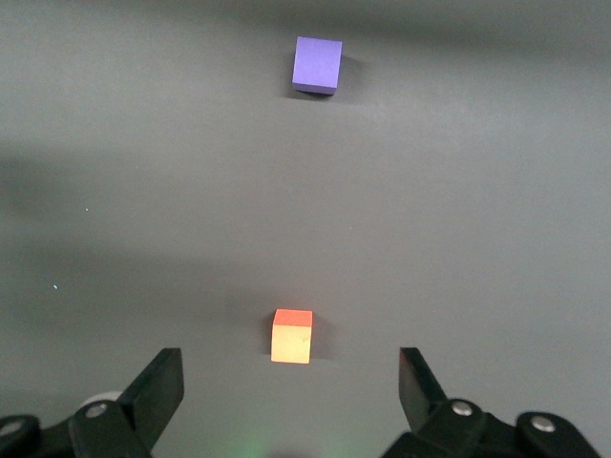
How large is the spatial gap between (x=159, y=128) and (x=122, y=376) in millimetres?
443

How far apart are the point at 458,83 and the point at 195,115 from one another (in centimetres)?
40.4

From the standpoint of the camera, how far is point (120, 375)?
0.659 metres

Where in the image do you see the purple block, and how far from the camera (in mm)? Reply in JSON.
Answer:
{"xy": [319, 63], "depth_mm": 502}

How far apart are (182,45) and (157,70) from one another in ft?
0.179

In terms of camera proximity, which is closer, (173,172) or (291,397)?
(173,172)

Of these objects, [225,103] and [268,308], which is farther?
[268,308]

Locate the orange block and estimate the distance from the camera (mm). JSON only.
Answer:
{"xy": [291, 337], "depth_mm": 573}

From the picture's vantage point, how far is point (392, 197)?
588mm

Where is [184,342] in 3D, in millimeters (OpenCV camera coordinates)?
(-216, 195, 644)

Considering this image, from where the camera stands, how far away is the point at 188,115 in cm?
57.0

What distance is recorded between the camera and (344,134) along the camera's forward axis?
1.874 feet

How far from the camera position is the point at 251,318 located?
2.075ft

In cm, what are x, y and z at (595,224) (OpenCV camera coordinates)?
(46.3, -0.9, 58.9)

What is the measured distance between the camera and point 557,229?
592 mm

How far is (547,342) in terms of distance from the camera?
2.066ft

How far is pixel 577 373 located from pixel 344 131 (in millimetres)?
583

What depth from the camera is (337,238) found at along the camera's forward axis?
0.603 metres

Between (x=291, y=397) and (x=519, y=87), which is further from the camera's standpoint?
(x=291, y=397)
